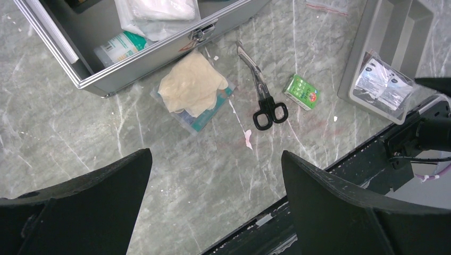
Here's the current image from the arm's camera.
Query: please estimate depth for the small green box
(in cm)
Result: 36.6 centimeters
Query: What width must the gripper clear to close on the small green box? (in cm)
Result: 3.8 centimeters
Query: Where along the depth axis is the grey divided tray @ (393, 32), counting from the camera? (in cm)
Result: 42.8 centimeters
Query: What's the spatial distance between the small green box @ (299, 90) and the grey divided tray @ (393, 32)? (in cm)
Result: 24.1 centimeters
